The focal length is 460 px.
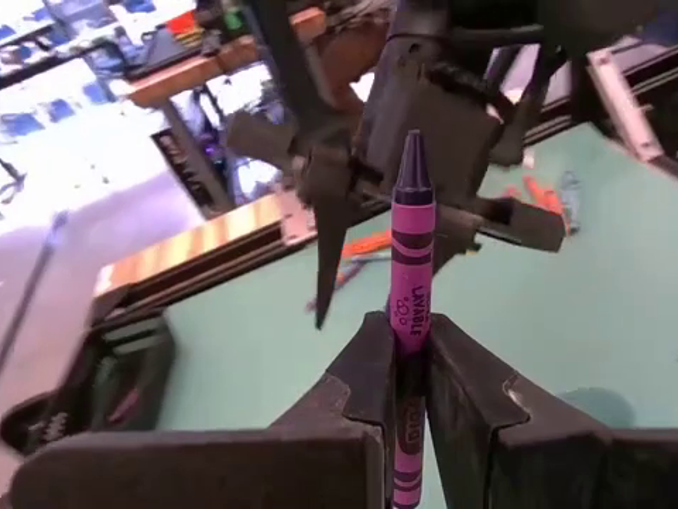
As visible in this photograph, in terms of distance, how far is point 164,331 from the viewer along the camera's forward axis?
21.20 inches

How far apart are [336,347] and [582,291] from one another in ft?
0.819

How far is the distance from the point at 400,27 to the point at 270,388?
1.184 ft

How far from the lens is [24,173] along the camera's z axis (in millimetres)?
3298

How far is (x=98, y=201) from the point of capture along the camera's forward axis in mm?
3033

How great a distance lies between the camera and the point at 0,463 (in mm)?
1616

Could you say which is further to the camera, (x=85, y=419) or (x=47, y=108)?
(x=47, y=108)

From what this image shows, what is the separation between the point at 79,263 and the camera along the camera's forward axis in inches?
97.81

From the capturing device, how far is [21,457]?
0.506 m

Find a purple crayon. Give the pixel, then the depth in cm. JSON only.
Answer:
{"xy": [406, 303], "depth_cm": 9.0}

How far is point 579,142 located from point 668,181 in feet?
0.434

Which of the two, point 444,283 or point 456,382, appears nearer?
point 456,382

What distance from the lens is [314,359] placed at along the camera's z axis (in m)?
0.477

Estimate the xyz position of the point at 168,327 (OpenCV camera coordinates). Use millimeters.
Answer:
(-199, 86, 548)

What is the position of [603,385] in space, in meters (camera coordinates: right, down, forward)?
(0.214, 0.106, 0.355)

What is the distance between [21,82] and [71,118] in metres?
0.314

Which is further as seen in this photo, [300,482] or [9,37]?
[9,37]

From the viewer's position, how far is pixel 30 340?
6.938 ft
